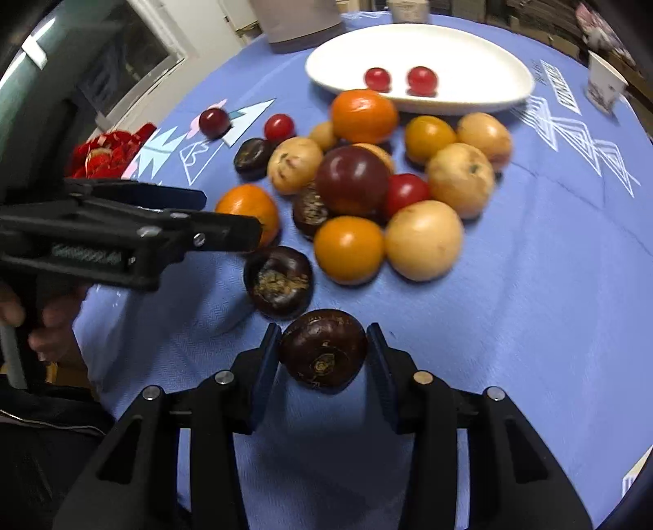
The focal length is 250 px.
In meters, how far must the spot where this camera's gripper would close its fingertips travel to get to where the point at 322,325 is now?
0.027

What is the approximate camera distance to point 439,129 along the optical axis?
135mm

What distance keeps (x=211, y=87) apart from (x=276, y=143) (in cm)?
33.4

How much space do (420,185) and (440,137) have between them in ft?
0.140

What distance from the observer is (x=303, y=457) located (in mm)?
119

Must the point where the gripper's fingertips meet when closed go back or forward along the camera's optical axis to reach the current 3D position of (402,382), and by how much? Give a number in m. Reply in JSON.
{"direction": "back", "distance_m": 0.054}

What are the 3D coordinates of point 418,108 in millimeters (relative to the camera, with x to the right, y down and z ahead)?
(75, -126, 158)

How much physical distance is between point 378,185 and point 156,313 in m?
0.212

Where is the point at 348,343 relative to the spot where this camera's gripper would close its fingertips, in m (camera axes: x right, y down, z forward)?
(0.010, -0.004, -0.024)

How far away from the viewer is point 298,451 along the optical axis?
0.399ft

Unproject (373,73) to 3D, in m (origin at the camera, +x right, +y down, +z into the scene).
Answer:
(0.049, -0.186, 0.182)

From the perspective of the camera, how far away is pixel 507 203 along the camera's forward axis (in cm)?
13.7

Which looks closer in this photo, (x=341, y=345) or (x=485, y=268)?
(x=341, y=345)

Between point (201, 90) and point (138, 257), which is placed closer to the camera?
point (138, 257)

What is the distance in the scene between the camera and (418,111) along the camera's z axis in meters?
0.162

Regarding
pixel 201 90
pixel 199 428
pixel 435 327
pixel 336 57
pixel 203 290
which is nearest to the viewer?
pixel 199 428

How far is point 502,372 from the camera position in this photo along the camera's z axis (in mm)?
106

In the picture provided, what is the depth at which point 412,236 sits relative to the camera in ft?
0.383

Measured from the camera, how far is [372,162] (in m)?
0.117

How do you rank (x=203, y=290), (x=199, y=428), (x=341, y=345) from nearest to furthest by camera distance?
(x=199, y=428) → (x=341, y=345) → (x=203, y=290)

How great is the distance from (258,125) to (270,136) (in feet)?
0.223

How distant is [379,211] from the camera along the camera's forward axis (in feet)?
0.471

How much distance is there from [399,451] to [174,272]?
0.224 m

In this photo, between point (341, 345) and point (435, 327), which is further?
point (435, 327)

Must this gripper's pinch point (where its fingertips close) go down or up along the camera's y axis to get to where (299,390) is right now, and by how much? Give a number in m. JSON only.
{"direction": "down", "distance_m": 0.036}

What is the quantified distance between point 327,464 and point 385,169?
0.169 meters

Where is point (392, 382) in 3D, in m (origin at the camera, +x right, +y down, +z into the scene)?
(0.023, 0.038, 0.076)
